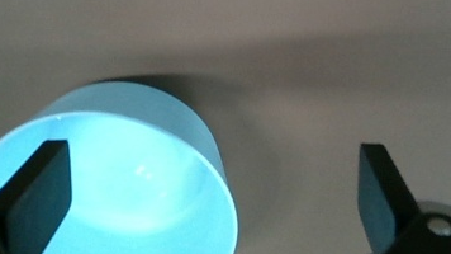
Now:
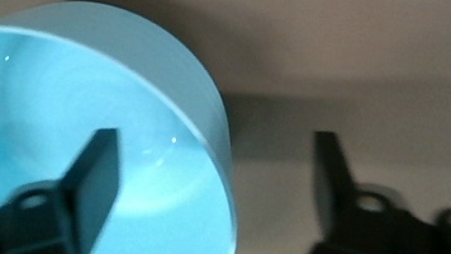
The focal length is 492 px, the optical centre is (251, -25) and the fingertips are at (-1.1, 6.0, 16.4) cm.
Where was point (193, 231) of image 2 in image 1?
[199, 237]
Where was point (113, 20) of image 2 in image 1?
[129, 90]
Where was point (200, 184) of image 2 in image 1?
[204, 199]
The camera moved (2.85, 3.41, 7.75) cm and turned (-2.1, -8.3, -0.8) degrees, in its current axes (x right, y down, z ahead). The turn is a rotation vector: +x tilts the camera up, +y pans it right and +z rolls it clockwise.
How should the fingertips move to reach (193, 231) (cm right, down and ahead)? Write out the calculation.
Match in image 1: (199, 237)
Lens distortion: small
With the camera's turn undone = (199, 237) rotated by (2.1, 8.3, 0.8) degrees = (267, 213)
Parallax in x = 267 - 193 = 74 px
Pixels from centre = 267 - 251 = 16 px
Depth = (focal length × move right - pixels from centre × move ahead) / parallax = (492 × 2.85 - 16 × 7.75) / 74 = (1402.2 - 124) / 74 = 1278.2 / 74 = 17.3 cm
Right of the camera = (x - centre x) × depth / focal length = (193 - 251) × 17.3 / 492 = -2.0 cm
Down from the camera = (y - centre y) × depth / focal length = (231 - (-25)) × 17.3 / 492 = 9.0 cm
Offset = (right, down, depth) - fingertips = (-2.0, 9.0, 17.3) - (-1.1, 6.0, 16.4) = (-0.9, 3.0, 0.9) cm
Between the fingers? no
